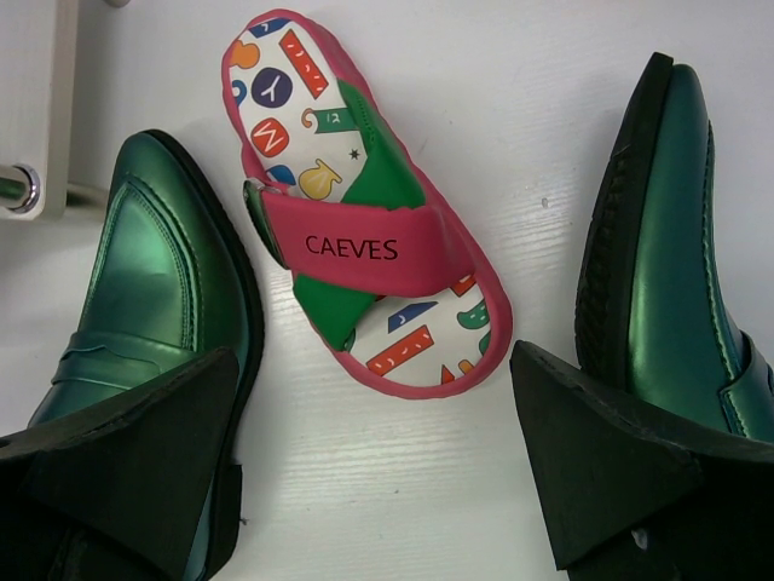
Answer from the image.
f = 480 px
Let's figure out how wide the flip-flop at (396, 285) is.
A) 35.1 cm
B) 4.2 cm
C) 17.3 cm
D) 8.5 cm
D) 8.5 cm
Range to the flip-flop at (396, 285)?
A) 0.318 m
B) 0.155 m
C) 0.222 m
C) 0.222 m
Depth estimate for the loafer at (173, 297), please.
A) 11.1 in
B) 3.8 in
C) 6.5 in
A) 11.1 in
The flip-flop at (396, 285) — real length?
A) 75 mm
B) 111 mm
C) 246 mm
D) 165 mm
C) 246 mm
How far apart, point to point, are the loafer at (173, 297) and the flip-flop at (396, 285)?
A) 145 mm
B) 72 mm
A) 145 mm
